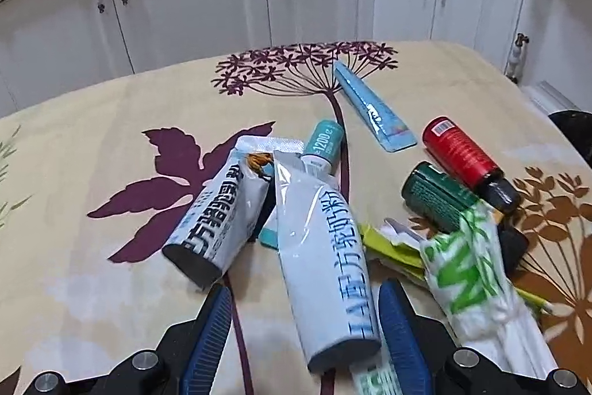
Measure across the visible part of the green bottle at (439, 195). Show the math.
Physical size: about 2.5 cm
Opposite edges: (423, 218), (452, 178)
Apparent size = sqrt((452 - 423)^2 + (218 - 178)^2) = 49 px
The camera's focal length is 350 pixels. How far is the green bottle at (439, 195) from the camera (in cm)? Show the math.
Distance from the camera = focal length * physical size / apparent size = 350 * 2.5 / 49 = 17.9 cm
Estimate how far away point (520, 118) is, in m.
0.235
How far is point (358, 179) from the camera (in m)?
0.200
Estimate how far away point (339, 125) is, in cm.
21.3
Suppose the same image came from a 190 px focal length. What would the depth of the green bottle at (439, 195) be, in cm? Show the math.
Distance from the camera = focal length * physical size / apparent size = 190 * 2.5 / 49 = 9.7 cm
